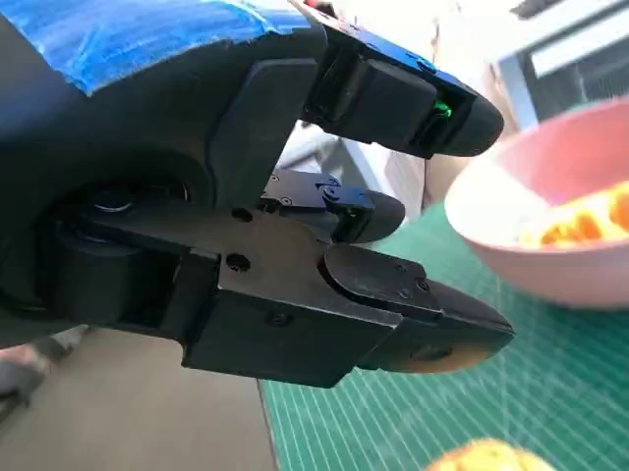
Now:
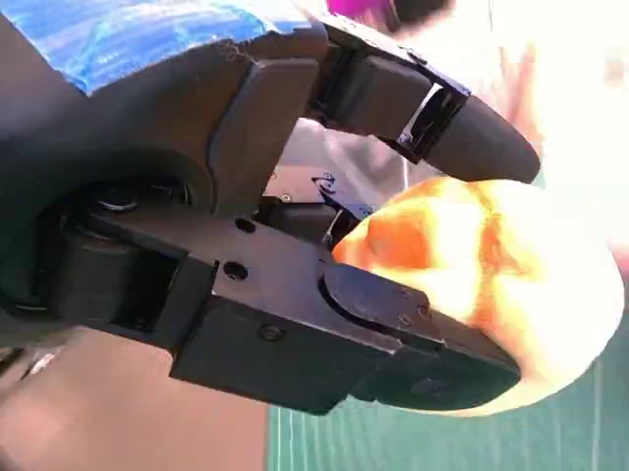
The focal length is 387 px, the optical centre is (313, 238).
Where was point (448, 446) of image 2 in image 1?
[413, 418]
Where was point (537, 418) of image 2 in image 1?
[468, 384]
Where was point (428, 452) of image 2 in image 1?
[401, 425]
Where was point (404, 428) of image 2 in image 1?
[380, 414]
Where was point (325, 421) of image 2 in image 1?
[319, 425]
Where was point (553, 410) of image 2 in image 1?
[478, 377]
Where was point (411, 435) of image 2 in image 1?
[386, 417]
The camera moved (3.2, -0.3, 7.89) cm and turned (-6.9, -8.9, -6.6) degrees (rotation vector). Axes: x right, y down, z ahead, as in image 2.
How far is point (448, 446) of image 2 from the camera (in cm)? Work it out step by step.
In image 1: (413, 418)
Lens distortion: small
Without the rotation = (413, 418) rotated by (6.9, 8.9, 6.6) degrees = (454, 385)
Disparity in y = 385 - 446 = -61 px
Pixels from centre = 385 - 238 = 147 px
Depth = (focal length · move down - pixels from centre · move ahead) / disparity = (387 · (-0.3) - 147 · 7.89) / (-61) = (-116.1 - 1159.83) / (-61) = -1275.93 / (-61) = 20.9 cm
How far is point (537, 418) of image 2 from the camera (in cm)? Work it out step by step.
In image 1: (468, 384)
Lens distortion: small
Without the rotation = (468, 384) rotated by (6.9, 8.9, 6.6) degrees = (518, 362)
Disparity in y = 362 - 418 = -56 px
Pixels from centre = 362 - 238 = 124 px
Depth = (focal length · move down - pixels from centre · move ahead) / disparity = (387 · (-0.3) - 124 · 7.89) / (-56) = (-116.1 - 978.36) / (-56) = -1094.46 / (-56) = 19.5 cm
